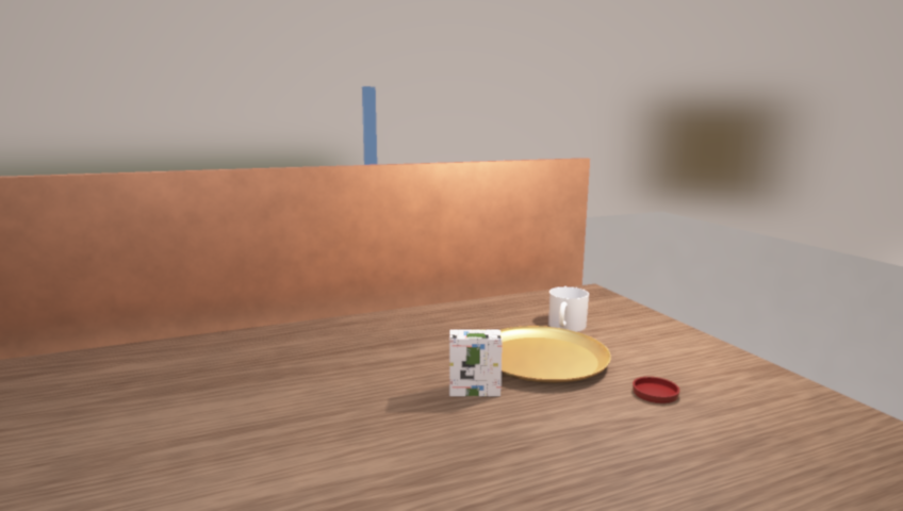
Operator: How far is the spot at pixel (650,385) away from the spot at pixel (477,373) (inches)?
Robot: 11.6 in.
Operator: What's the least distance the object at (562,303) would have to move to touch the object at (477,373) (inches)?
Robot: 10.5 in.
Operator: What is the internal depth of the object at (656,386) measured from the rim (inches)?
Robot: 0.4 in.
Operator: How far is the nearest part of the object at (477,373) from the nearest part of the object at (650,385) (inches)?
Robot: 8.6 in.
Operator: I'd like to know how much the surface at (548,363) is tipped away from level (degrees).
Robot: 0 degrees.
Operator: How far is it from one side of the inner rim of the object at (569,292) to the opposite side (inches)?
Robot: 3.1 in.
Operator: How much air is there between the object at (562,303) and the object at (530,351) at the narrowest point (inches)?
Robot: 0.6 in.
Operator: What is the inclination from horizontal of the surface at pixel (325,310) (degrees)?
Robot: 90 degrees.
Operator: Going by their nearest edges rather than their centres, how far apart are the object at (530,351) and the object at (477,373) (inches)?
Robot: 0.6 in.
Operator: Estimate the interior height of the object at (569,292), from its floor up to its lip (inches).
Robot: 2.7 in.
